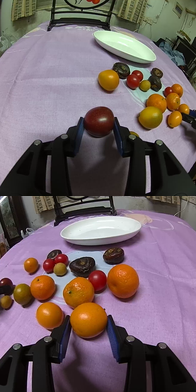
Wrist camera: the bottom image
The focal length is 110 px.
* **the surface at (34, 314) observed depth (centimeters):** 15
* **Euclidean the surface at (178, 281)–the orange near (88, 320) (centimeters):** 16
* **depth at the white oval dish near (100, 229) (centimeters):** 33
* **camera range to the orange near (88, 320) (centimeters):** 10
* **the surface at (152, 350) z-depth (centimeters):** 7
